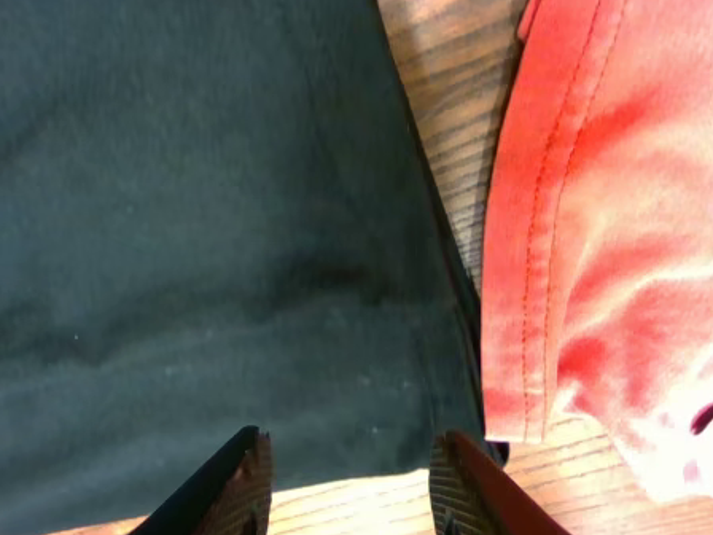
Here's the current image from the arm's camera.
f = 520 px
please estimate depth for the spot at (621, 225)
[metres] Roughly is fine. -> Roughly 0.13 metres.
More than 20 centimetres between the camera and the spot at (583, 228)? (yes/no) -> no
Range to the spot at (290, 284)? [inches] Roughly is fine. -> Close to 7 inches.
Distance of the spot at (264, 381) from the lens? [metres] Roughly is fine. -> Approximately 0.19 metres.
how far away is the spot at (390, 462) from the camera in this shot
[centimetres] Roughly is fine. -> The spot at (390, 462) sits about 20 centimetres away.
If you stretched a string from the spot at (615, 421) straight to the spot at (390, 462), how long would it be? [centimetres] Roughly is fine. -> Approximately 8 centimetres.
